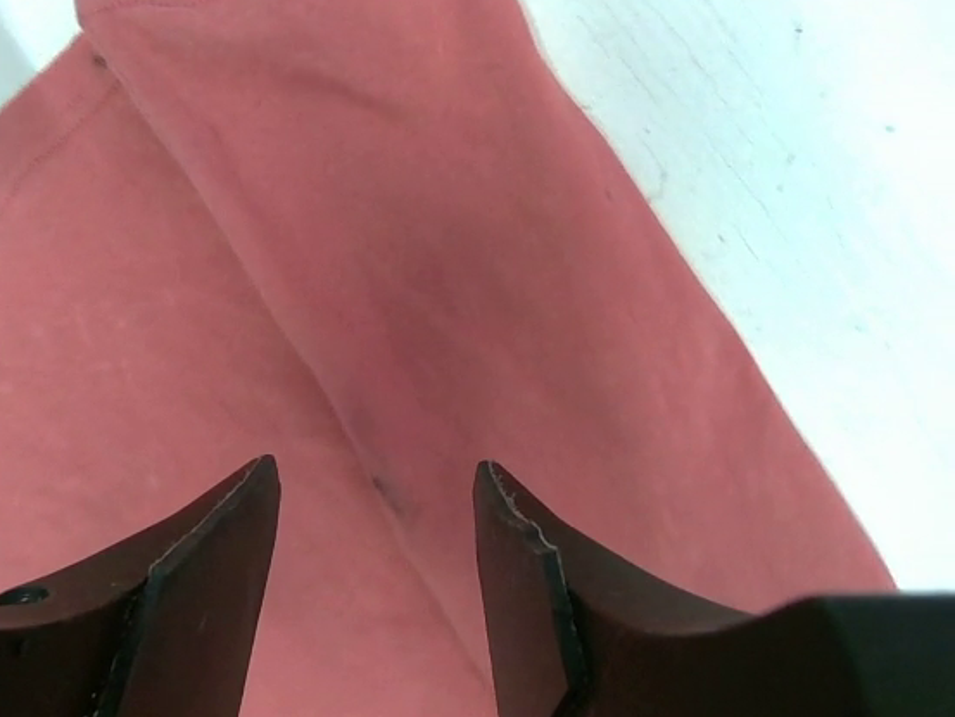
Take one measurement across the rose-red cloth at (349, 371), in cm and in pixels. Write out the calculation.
Actual size ≈ 23.6 cm
Endpoints: (29, 578), (634, 188)
Size in the image = √((634 - 29)² + (578 - 188)²) = 720 px
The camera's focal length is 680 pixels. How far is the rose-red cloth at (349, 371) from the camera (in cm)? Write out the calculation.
Depth = focal length · actual size / size in the image = 680 · 23.6 / 720 = 22.3 cm
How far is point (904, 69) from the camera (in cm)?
18.1
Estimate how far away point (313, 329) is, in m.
0.209
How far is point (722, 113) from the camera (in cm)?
18.8
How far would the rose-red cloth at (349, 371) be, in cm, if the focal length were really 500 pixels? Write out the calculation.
Depth = focal length · actual size / size in the image = 500 · 23.6 / 720 = 16.4 cm
